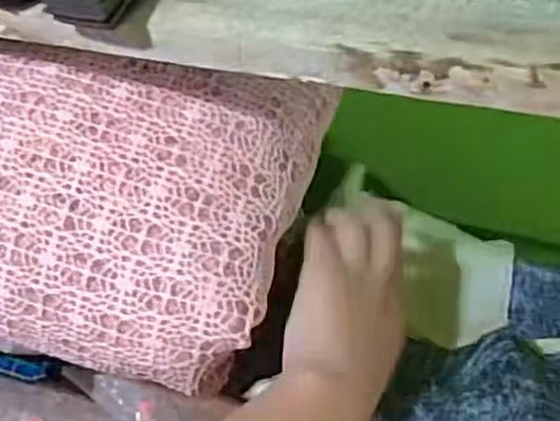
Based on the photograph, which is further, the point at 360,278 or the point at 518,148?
the point at 518,148

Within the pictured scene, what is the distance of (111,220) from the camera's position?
34.8cm

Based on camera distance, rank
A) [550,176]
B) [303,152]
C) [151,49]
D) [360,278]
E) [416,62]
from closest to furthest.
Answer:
[416,62] → [151,49] → [360,278] → [303,152] → [550,176]

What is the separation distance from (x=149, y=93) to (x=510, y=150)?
53.2 cm

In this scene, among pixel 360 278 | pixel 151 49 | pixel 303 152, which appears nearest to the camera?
pixel 151 49

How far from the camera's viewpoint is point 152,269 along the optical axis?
0.340 meters

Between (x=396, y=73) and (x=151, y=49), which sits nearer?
(x=396, y=73)

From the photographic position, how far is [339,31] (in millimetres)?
318

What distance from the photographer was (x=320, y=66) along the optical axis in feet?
1.000

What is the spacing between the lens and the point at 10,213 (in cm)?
34.9

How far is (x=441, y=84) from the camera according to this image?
29.2cm

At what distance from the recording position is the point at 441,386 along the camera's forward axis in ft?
1.283

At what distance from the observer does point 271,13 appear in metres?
0.341

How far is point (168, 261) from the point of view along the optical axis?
34.1cm

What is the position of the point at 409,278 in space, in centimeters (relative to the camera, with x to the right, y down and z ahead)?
(8.6, 4.6, 47.5)

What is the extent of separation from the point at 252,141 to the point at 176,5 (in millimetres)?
83

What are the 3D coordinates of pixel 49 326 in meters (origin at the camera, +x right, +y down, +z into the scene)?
(-0.122, 0.061, 0.353)

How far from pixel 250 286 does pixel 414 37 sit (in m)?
0.138

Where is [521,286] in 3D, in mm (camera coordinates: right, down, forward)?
(160, 52, 482)

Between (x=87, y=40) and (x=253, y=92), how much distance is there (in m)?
0.101

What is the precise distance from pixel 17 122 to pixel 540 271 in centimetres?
35.1

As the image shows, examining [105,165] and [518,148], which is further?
[518,148]

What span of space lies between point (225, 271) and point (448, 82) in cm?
13.5
